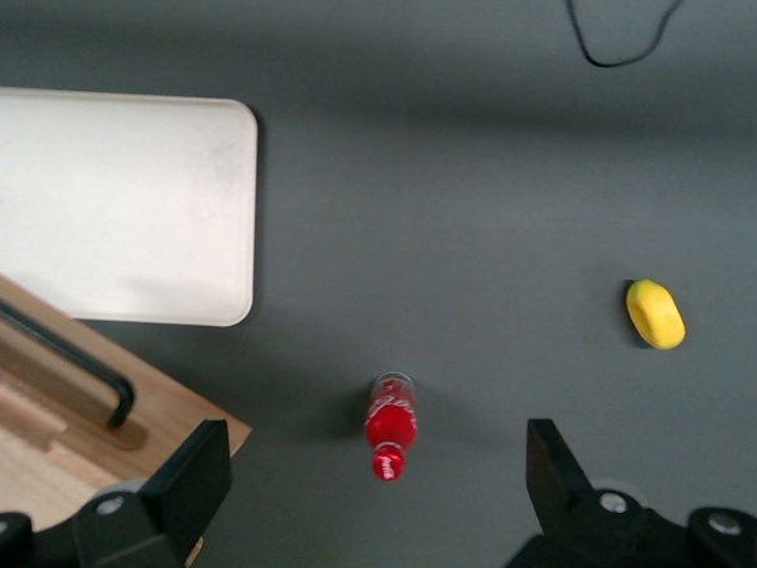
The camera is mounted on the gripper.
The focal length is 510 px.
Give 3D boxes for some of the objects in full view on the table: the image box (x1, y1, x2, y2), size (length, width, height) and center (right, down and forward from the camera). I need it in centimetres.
- red soda bottle: [364, 372, 417, 481]; [4.9, 4.0, 19.0]; [1.5, 13.7, 54.3] cm
- yellow mango: [626, 279, 686, 350]; [8.0, 4.4, 5.4]; [31.9, 3.4, 58.1] cm

